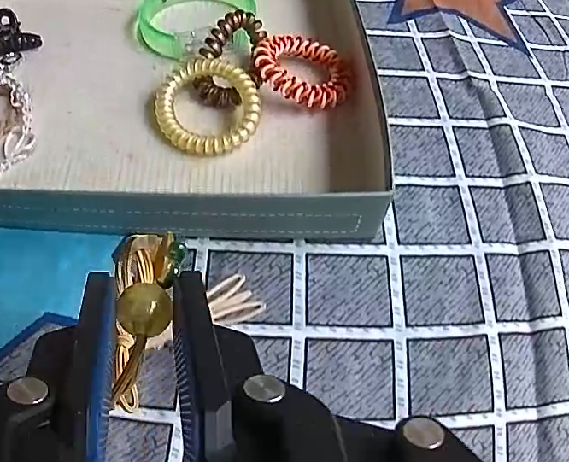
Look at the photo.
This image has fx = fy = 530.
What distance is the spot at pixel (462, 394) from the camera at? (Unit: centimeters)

20.6 centimeters

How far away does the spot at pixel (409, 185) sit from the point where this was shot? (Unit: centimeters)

26.1 centimeters

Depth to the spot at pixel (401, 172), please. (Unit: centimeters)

26.5 centimeters

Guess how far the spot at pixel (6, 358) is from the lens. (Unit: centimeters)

19.8 centimeters

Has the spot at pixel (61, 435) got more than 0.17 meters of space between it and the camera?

nope

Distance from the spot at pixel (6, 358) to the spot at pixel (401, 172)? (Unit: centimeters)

20.6 centimeters

